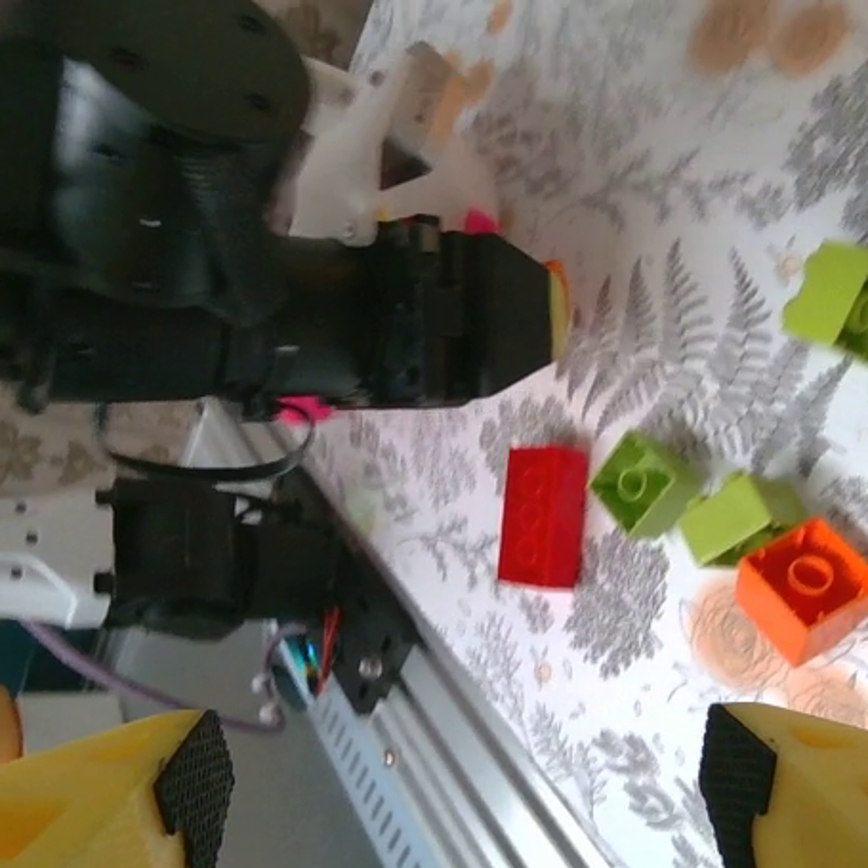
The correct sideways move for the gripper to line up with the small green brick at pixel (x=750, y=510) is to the right.
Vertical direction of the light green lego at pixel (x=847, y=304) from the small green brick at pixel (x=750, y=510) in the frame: up
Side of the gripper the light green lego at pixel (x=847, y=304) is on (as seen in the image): right
